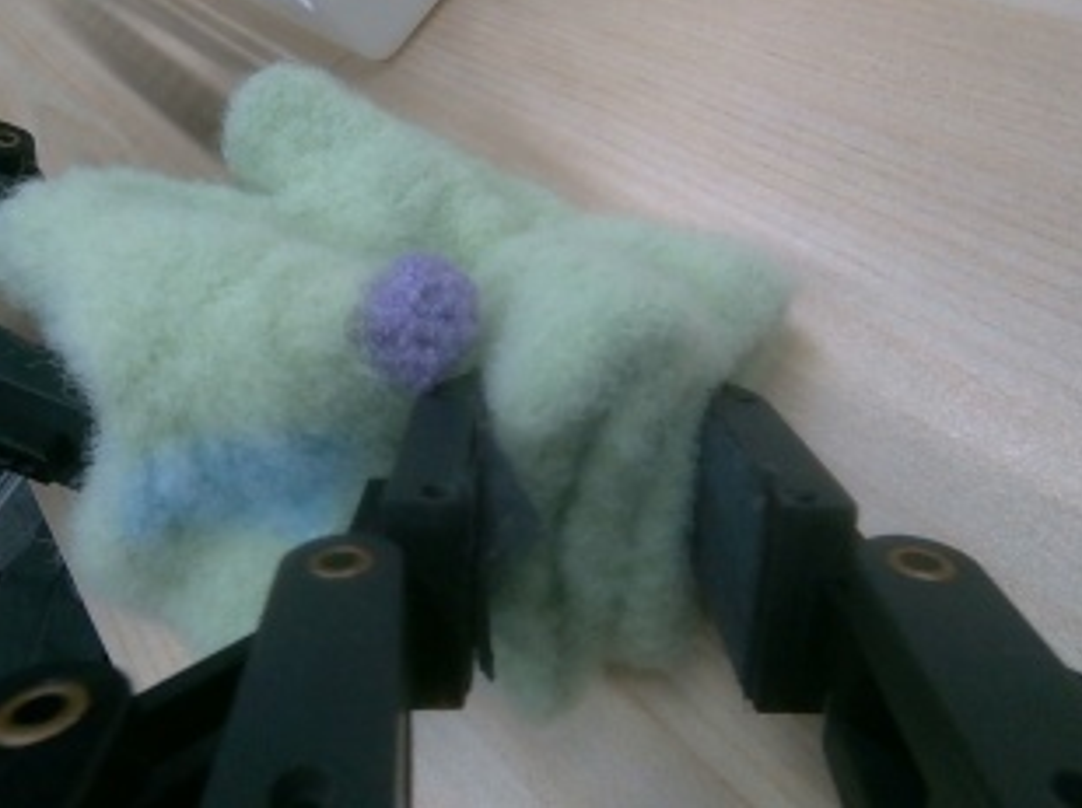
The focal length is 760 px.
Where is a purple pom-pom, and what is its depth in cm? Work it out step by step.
Location: (418, 309)
Endpoints: (375, 368), (459, 270)
Size in the image = sqrt((459 - 375)^2 + (368 - 270)^2) = 129 px
Real size: about 1.6 cm
Depth = focal length * real size / size in the image = 760 * 1.6 / 129 = 9.4 cm
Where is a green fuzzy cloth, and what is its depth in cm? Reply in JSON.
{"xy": [187, 281], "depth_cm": 11.4}
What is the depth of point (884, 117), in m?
0.122
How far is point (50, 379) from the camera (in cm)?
10.2
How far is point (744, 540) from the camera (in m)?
0.075
